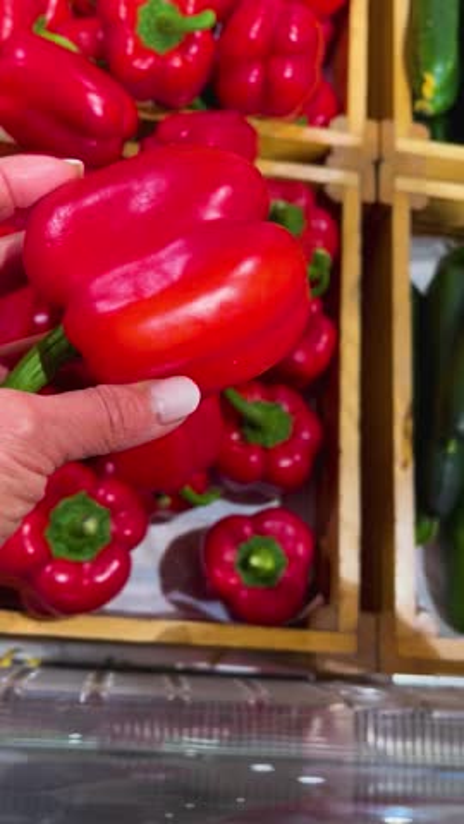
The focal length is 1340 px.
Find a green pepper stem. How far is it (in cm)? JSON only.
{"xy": [78, 529], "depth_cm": 76.1}
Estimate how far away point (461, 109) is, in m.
0.898
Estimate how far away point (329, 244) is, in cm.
82.8
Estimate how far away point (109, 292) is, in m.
0.590
